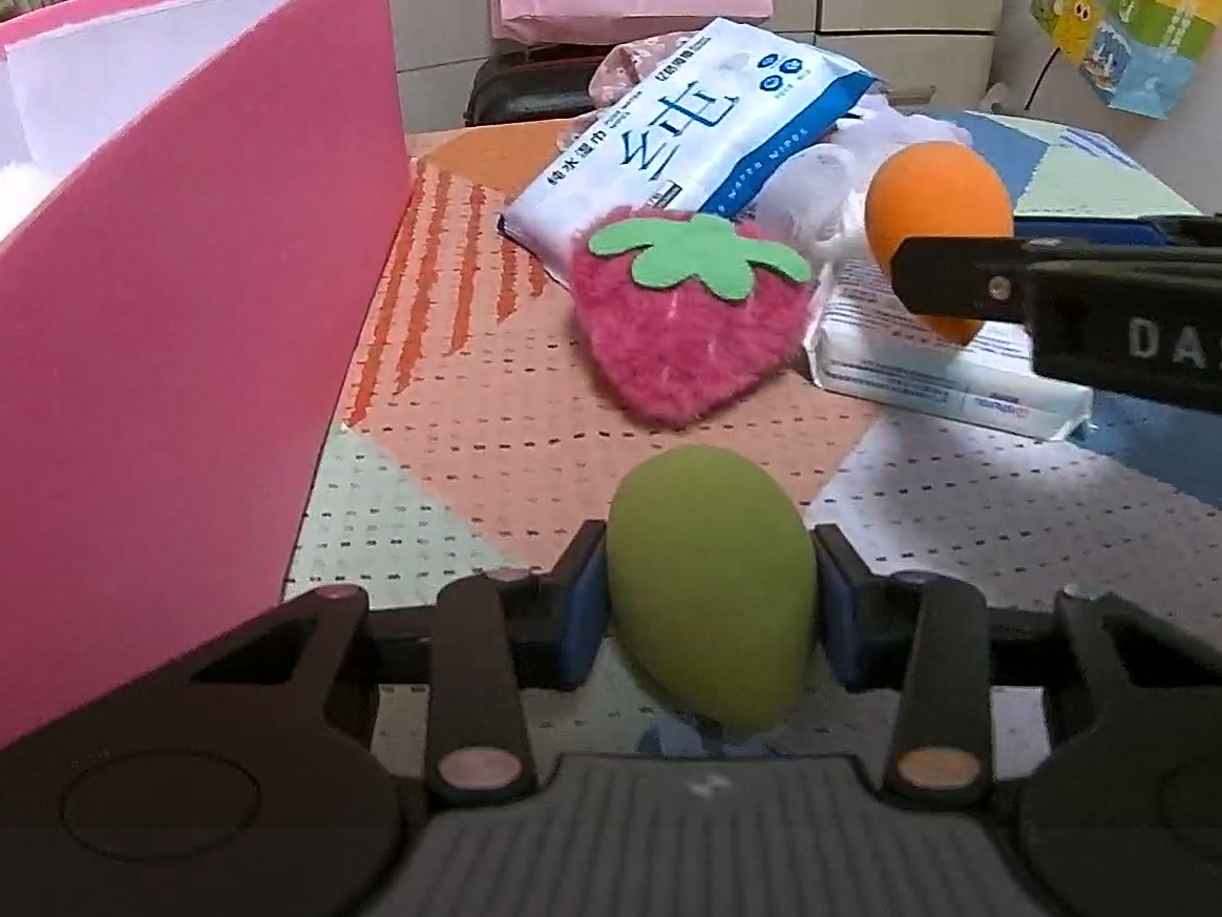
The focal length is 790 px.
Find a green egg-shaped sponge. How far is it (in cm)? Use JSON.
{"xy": [711, 581], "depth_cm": 12.9}
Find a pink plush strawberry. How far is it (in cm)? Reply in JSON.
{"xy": [682, 318], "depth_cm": 19.4}
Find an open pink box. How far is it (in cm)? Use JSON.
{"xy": [129, 299], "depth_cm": 10.1}
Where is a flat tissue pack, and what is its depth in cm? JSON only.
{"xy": [945, 371], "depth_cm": 20.7}
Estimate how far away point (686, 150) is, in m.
0.24
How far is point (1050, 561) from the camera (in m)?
0.17
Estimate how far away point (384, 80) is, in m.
0.26
